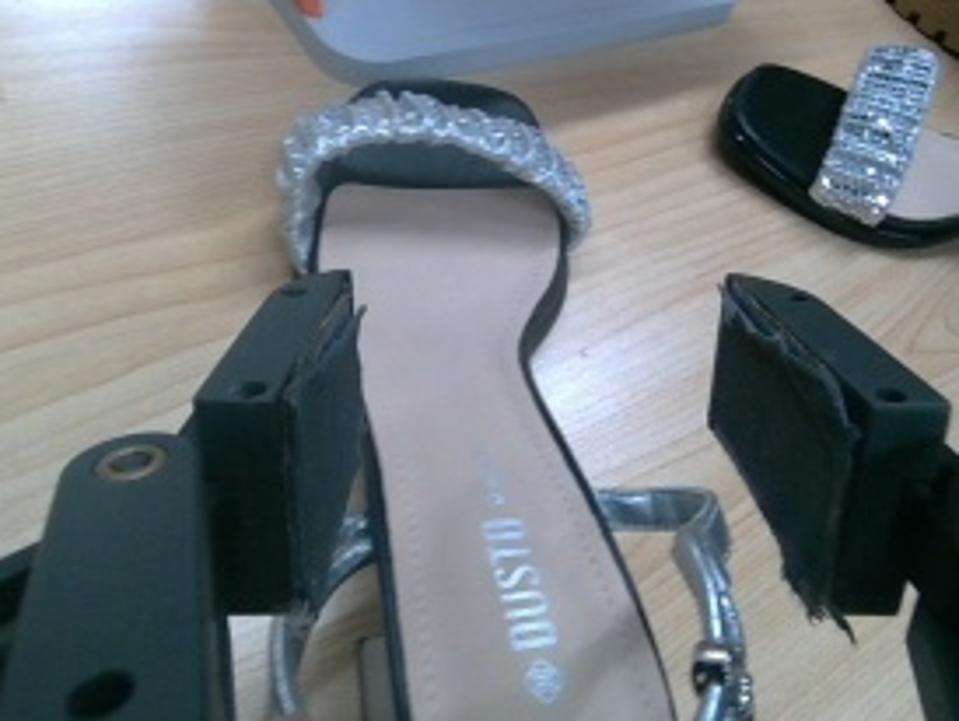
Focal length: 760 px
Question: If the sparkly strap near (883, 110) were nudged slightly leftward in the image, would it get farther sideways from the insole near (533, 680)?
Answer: no

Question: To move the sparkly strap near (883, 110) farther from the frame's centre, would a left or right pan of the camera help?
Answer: left

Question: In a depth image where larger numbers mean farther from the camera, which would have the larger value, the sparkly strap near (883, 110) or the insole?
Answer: the sparkly strap

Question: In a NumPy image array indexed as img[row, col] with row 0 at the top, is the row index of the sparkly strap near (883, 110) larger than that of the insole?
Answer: no

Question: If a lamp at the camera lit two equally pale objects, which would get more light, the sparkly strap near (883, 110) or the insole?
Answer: the insole

